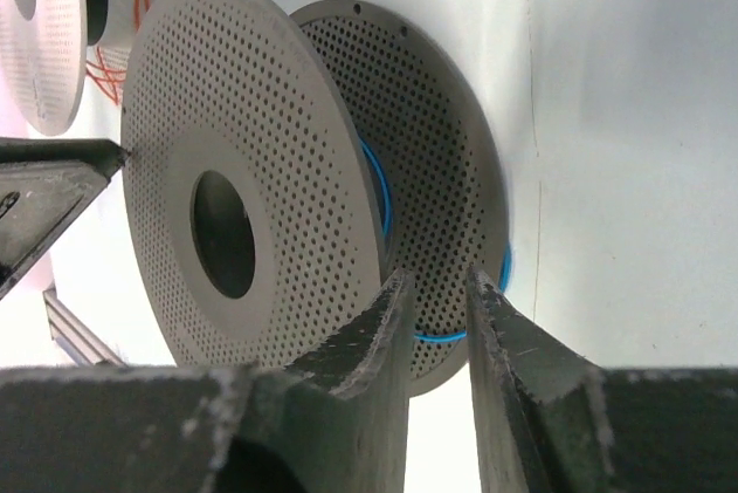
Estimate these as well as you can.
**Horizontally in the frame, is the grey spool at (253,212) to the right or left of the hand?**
Left

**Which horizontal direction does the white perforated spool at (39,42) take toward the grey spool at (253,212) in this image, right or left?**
Right

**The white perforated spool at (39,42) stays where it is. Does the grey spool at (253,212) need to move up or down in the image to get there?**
Up

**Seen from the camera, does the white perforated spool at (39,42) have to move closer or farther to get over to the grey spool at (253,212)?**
Closer

